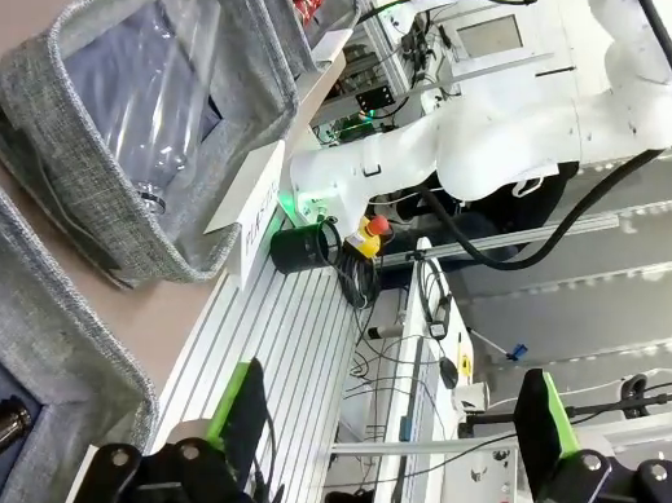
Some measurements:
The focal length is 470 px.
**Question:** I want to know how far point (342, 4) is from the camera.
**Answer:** 74.9 centimetres

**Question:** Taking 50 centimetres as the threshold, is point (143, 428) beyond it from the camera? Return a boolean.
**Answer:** false

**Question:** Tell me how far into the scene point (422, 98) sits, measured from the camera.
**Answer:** 193.5 centimetres

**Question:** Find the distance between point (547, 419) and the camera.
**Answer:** 11.0 centimetres

